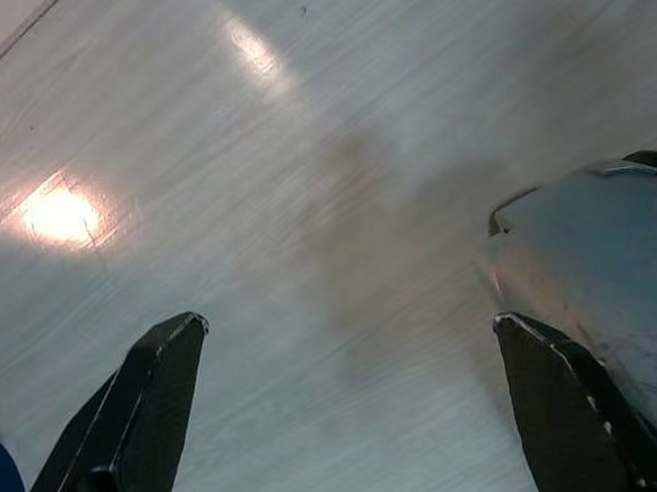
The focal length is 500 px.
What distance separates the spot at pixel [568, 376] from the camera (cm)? The camera is separated from the spot at pixel [568, 376] by 8.4 centimeters.
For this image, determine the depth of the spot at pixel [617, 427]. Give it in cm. Along the camera's viewing axis, the spot at pixel [617, 427] is 7.2 centimeters out.
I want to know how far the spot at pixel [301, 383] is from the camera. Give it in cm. The depth of the spot at pixel [301, 383] is 44.5 centimeters.
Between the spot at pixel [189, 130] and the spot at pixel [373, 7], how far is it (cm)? The Euclidean distance from the spot at pixel [373, 7] to the spot at pixel [189, 130] measures 19.8 centimeters.
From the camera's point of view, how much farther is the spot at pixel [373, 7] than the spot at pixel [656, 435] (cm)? The depth of the spot at pixel [373, 7] exceeds that of the spot at pixel [656, 435] by 34.0 centimeters.
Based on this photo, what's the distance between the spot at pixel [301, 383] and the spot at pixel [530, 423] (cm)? The direct distance between the spot at pixel [301, 383] and the spot at pixel [530, 423] works out to 36.6 centimeters.
